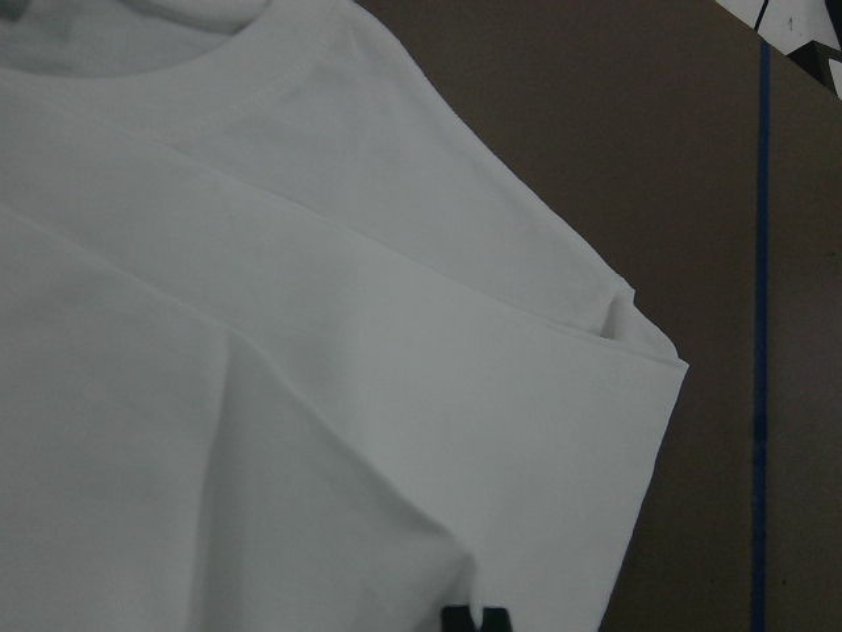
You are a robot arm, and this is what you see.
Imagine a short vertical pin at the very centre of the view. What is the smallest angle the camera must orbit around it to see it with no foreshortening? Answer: 59°
